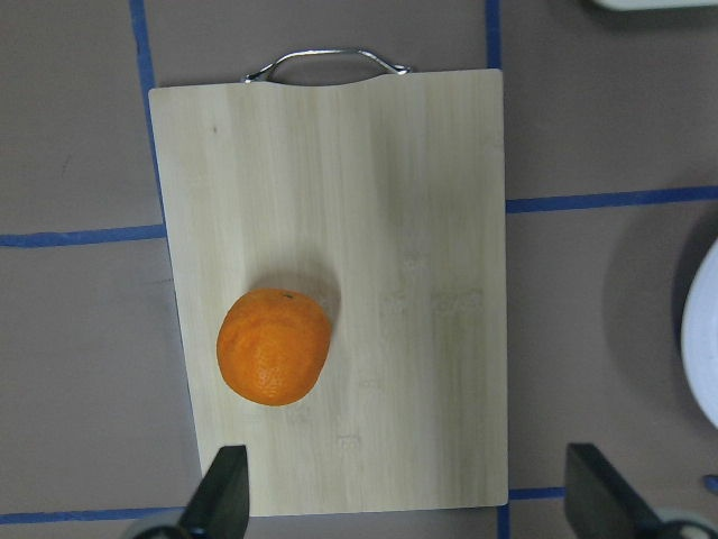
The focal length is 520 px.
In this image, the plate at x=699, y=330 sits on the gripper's right.
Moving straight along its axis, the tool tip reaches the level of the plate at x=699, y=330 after 0.186 m.
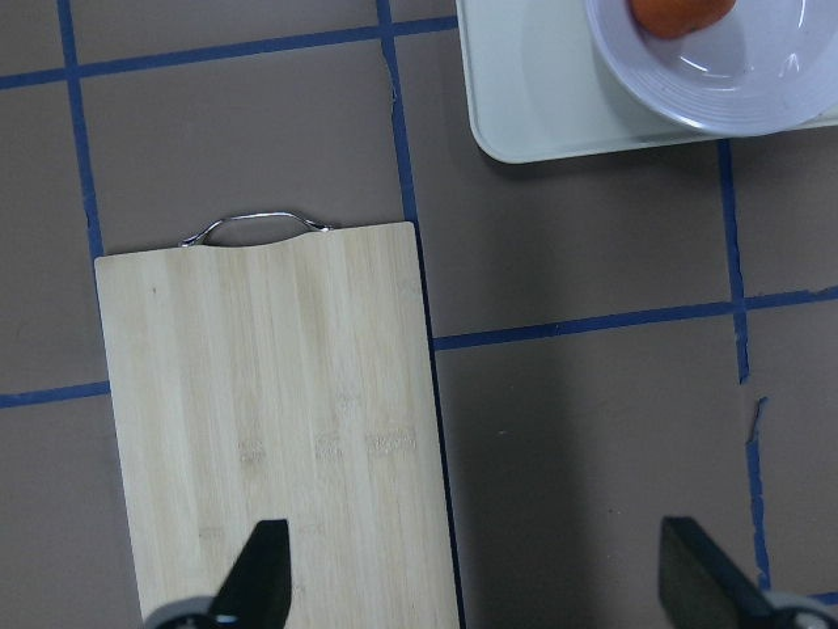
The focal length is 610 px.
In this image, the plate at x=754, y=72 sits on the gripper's right.
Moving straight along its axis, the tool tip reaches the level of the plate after 0.316 m.
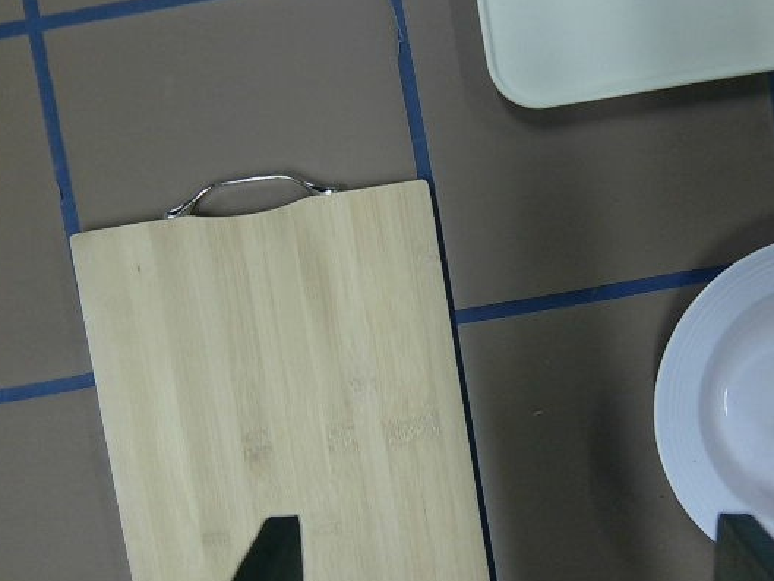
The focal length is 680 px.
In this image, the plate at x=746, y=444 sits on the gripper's right.
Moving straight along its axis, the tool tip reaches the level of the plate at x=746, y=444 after 0.295 m.
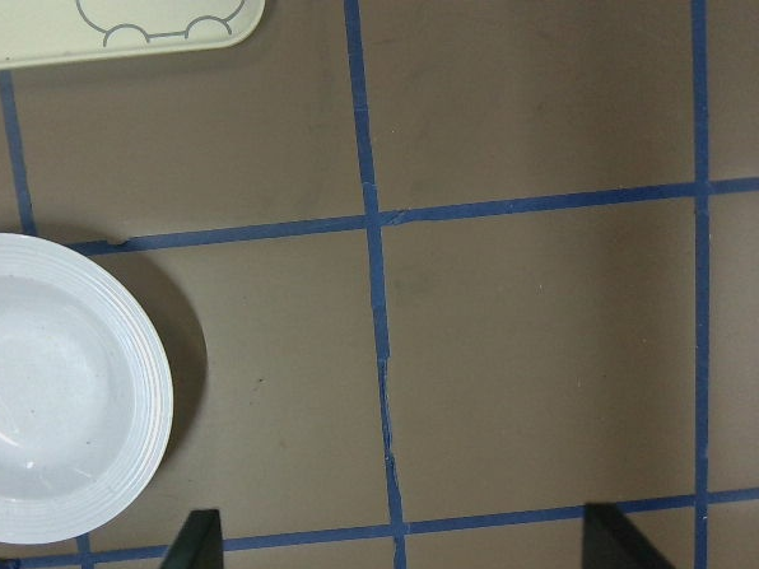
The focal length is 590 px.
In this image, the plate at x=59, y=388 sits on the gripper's left.
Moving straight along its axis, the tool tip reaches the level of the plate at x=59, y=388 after 0.273 m.
